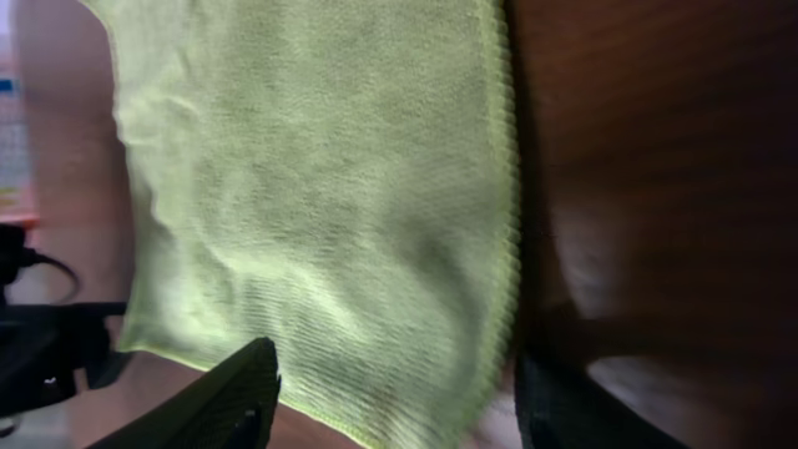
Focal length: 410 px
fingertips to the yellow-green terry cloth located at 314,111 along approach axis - 6.7 cm.
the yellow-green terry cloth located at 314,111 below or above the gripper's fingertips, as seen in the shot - Above.
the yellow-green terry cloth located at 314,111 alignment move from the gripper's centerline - Left: 2.7 cm; up: 4.9 cm.
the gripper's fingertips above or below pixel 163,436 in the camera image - Above.
